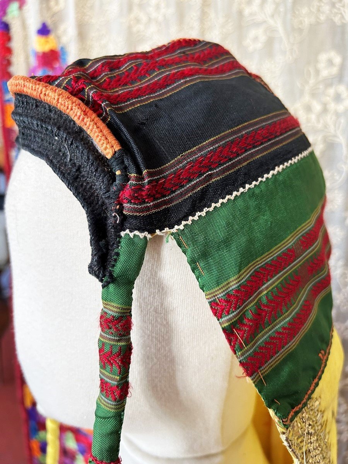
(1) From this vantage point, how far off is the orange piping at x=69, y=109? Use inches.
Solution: ~16.5 inches
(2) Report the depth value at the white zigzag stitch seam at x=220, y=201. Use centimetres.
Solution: ~43.1 centimetres
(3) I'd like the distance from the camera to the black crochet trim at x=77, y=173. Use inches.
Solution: ~17.0 inches
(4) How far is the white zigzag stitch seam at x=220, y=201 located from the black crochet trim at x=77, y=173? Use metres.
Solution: ~0.110 metres
